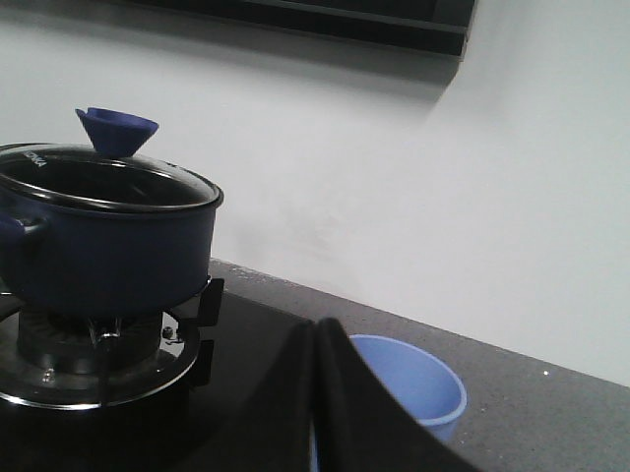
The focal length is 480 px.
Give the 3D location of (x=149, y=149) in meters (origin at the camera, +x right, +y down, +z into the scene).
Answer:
(-0.233, -0.104, 0.665)

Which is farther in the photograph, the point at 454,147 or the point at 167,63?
the point at 167,63

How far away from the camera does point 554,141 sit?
51.9cm

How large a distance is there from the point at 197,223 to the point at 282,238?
0.954 ft

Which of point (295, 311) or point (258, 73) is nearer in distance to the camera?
point (295, 311)

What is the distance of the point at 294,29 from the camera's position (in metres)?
0.52

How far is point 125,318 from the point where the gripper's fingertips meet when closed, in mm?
244

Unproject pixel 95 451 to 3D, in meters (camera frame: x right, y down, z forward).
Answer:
(-0.139, 0.142, 0.304)

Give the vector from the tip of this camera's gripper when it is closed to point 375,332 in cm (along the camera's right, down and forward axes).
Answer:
(6.2, 8.7, 41.9)

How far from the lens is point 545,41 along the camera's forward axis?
1.650 feet

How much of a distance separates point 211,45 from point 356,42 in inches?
8.19

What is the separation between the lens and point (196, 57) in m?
0.62

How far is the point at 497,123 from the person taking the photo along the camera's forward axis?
0.53 m

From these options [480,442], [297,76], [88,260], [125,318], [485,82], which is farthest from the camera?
[297,76]

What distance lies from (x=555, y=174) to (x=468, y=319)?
0.19 metres

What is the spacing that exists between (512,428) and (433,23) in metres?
0.38

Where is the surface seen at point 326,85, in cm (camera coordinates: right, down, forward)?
(0.9, -16.9, 57.8)

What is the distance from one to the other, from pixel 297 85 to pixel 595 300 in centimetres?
42.1

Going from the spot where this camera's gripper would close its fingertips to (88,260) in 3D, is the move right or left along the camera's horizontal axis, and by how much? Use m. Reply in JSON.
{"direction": "left", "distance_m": 0.140}

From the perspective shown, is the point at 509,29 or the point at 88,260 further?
the point at 509,29

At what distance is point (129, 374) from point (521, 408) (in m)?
0.35

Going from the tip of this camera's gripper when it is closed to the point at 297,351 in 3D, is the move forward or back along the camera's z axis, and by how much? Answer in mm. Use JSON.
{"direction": "back", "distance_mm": 23}

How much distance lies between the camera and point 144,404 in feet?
1.16

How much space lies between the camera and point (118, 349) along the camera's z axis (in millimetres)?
351

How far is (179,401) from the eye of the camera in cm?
36.4

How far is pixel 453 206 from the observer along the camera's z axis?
0.56 meters

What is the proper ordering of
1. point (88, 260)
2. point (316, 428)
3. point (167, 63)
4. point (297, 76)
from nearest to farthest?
1. point (316, 428)
2. point (88, 260)
3. point (297, 76)
4. point (167, 63)
